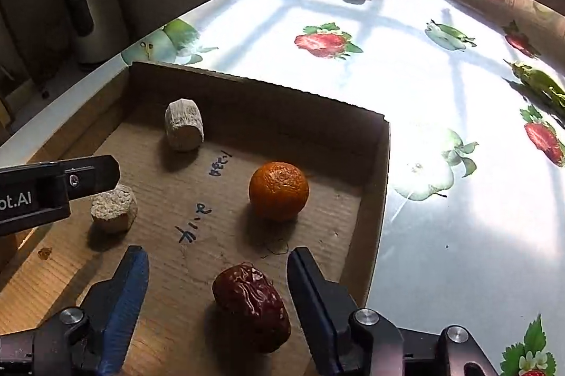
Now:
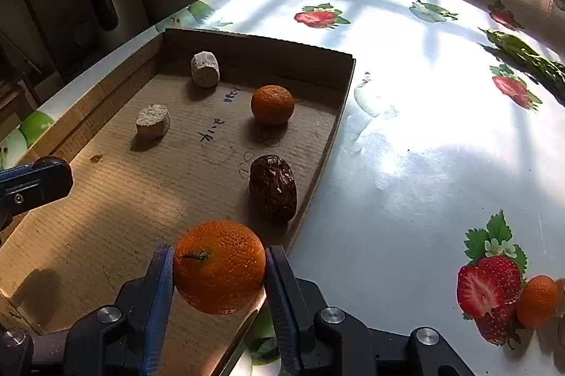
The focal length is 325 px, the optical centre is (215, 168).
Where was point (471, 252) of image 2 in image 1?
[505, 375]
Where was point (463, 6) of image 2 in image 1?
[479, 28]
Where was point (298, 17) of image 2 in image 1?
[299, 41]
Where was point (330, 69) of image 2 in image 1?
[353, 133]
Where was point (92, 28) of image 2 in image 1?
[66, 32]
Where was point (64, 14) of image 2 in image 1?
[38, 19]
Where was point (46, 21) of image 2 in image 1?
[19, 26]
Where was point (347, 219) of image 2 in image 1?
hidden
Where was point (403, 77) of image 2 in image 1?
[434, 132]
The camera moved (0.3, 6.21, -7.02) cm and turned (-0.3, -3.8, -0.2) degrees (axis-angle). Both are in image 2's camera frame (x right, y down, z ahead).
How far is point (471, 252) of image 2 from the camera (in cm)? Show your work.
In image 1: (505, 375)
Lens distortion: too large to triangulate
Depth ≈ 15.5 cm
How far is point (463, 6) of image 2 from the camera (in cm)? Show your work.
In image 1: (479, 28)
Lens distortion: too large to triangulate
Depth ≈ 38.2 cm
